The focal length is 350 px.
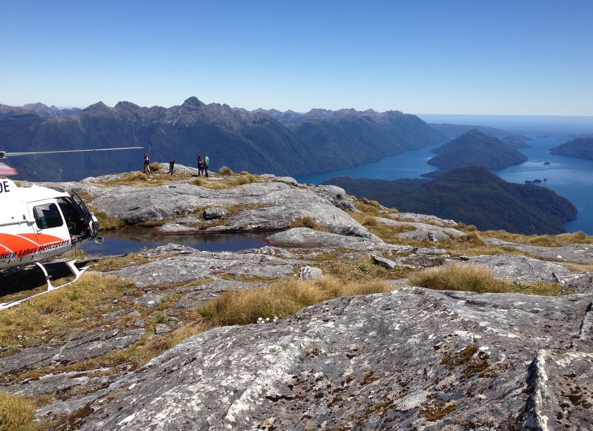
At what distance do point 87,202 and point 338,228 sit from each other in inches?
884

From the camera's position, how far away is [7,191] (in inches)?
578

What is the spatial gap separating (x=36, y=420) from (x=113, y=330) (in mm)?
4172

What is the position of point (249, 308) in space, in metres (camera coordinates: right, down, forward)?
(-1.18, 2.35, 8.88)

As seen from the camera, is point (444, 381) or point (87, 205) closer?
point (444, 381)

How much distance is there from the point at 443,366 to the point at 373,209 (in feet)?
140

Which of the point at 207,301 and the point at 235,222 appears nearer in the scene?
the point at 207,301

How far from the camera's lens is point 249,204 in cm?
3288

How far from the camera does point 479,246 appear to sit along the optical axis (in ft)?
96.6

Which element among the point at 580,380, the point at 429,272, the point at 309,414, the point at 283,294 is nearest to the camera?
the point at 580,380

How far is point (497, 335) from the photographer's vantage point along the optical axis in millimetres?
4770

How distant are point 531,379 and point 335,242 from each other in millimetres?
20492

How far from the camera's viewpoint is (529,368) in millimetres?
3731

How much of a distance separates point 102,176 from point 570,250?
5303cm

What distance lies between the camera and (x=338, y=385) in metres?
5.05

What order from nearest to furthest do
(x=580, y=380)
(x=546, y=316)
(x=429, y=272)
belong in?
(x=580, y=380) → (x=546, y=316) → (x=429, y=272)

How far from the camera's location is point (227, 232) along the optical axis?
28.3 meters

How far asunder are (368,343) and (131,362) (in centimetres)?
600

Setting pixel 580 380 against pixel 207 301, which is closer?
pixel 580 380

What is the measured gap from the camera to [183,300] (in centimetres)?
1266

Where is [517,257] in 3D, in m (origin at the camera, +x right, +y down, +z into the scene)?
(10.54, 2.03, 16.88)

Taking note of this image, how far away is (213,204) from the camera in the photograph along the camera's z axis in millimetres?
32544

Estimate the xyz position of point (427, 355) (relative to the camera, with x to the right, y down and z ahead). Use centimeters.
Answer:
(181, 194, 489)
